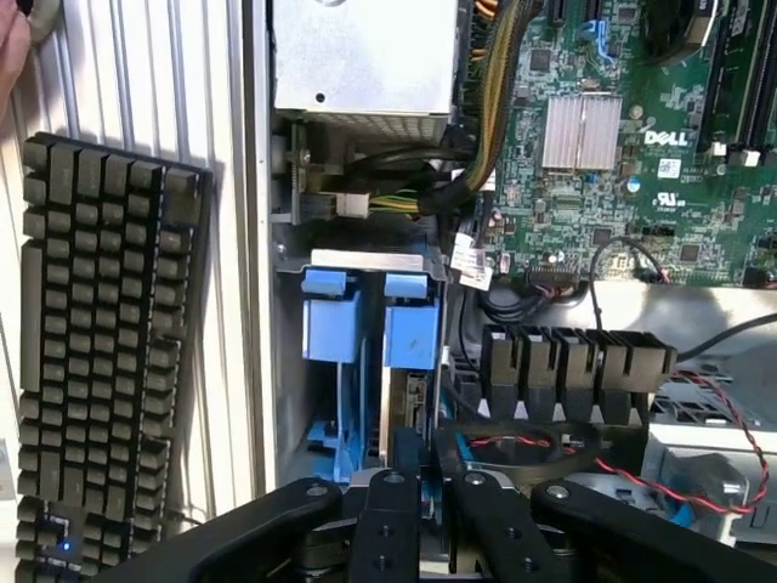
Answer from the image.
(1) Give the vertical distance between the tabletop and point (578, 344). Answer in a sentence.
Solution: Its height is 91 mm.
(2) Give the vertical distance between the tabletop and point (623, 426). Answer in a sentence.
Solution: It's 98 mm up.
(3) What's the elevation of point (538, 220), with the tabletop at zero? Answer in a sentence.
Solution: Its height is 16 mm.
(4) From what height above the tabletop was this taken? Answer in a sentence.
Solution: The camera is at 343 mm.
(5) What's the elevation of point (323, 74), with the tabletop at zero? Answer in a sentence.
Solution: It's 165 mm up.
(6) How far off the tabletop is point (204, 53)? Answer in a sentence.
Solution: Its height is 0 mm.
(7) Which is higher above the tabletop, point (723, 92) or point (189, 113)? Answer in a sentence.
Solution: It's point (723, 92).
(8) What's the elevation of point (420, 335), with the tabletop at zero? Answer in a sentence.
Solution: It's 156 mm up.
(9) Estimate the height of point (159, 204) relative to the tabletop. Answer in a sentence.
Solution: It's 27 mm up.
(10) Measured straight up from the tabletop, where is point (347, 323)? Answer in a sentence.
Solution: It's 158 mm up.
